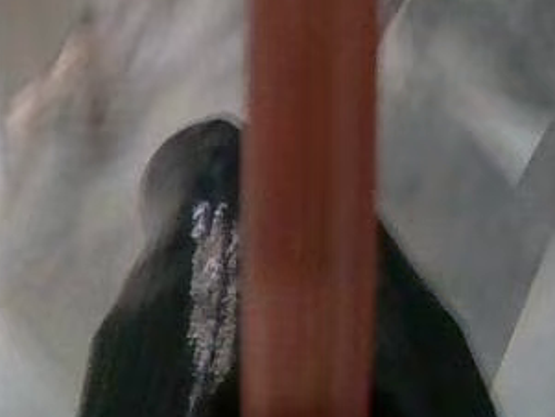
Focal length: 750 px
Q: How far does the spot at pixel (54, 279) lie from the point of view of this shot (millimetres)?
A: 795 mm
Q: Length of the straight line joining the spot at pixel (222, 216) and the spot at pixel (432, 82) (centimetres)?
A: 97.4 cm
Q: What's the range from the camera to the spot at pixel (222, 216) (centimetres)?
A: 7.3 cm
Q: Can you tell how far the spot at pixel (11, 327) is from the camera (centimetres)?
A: 76.3 cm
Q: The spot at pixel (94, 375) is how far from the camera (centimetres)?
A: 6.4 cm
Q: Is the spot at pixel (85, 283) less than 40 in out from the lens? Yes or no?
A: yes
